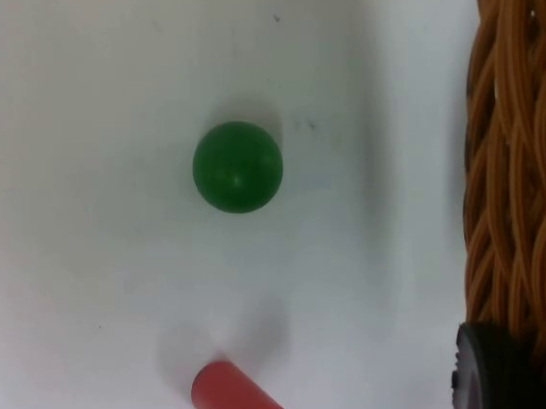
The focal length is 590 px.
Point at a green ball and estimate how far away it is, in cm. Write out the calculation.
Location: (238, 159)
Edge pixels: (237, 122), (237, 212)
Apparent size = 212 − 122 = 90 px
Physical size ≈ 4.3 cm
Depth = focal length × physical size / apparent size = 590 × 4.3 / 90 = 28.2 cm
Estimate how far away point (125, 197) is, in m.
0.287
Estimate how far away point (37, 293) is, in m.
0.272
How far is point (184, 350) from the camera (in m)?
0.305
